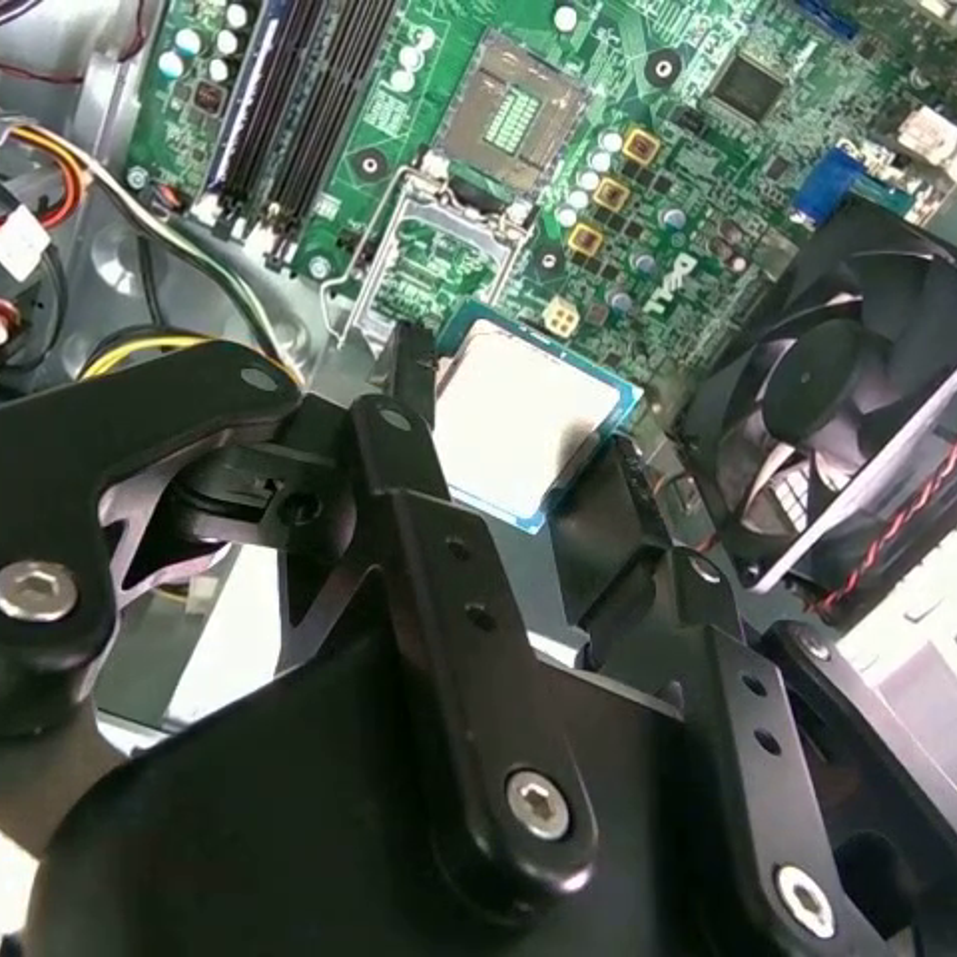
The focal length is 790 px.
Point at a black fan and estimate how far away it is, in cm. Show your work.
Pixel: (880, 310)
Opposite edges: (728, 545), (946, 247)
Size in the image = √((946 − 728)² + (545 − 247)²) = 369 px
Actual size ≈ 9.2 cm
Distance = focal length × actual size ÷ size in the image = 790 × 9.2 ÷ 369 = 19.7 cm
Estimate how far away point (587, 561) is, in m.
0.140
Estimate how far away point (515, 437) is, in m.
0.151
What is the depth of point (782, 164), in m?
0.280
